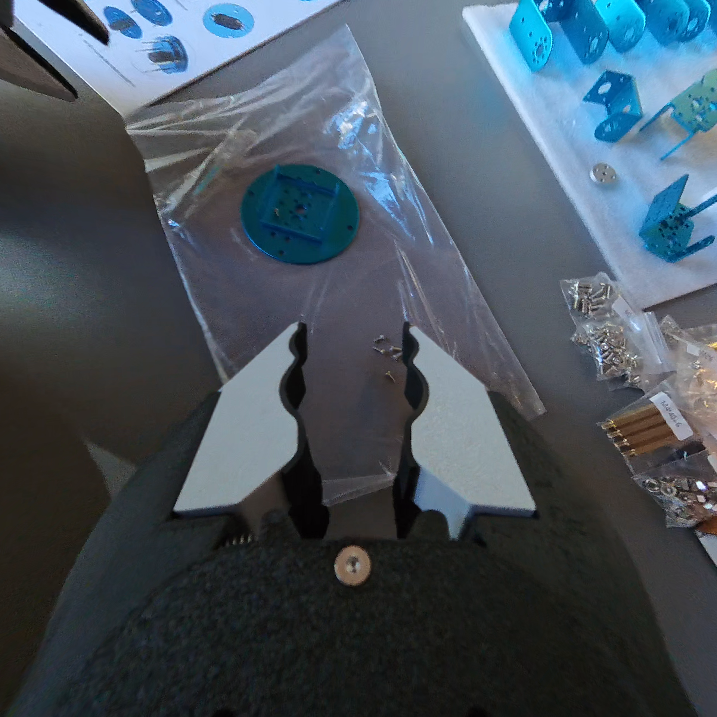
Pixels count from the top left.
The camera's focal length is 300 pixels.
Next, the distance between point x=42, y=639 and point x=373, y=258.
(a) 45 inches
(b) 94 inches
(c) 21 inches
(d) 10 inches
(d) 10 inches

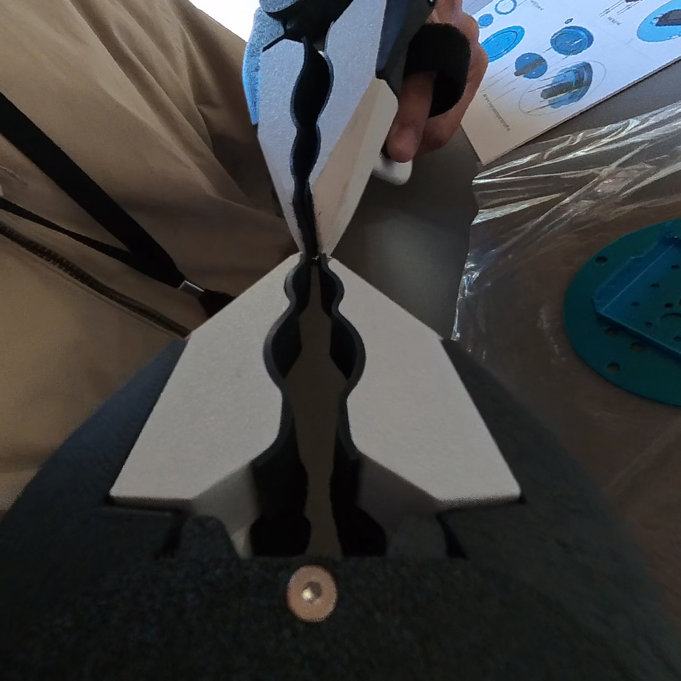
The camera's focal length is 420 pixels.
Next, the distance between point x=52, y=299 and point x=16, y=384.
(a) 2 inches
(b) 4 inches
(a) 2 inches

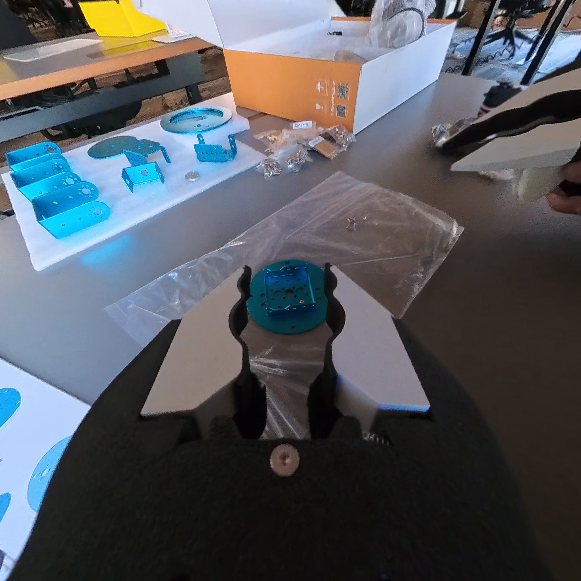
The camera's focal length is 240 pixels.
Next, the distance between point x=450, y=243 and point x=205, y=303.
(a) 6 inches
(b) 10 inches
(b) 10 inches

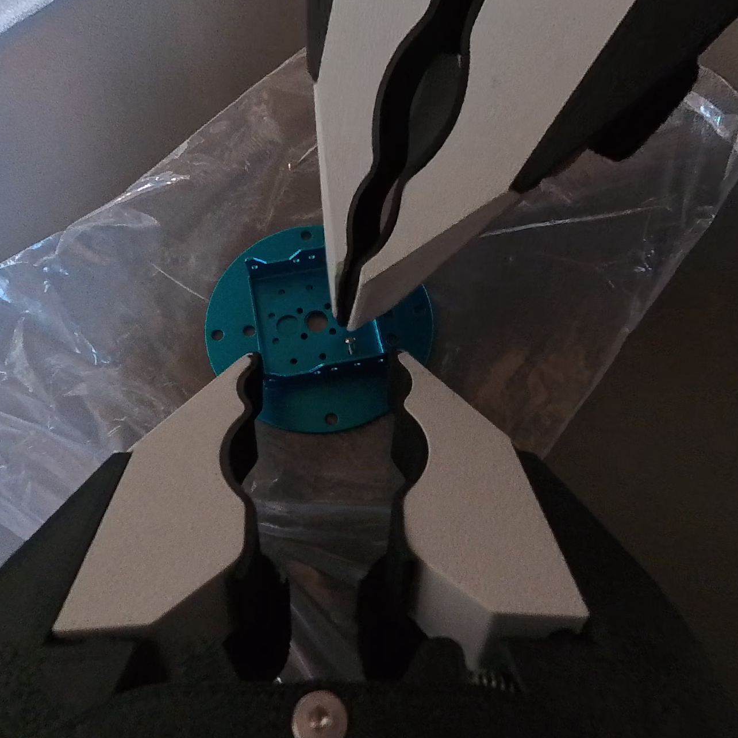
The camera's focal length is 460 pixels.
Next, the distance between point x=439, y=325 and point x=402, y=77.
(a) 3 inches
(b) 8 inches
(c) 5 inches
(a) 3 inches

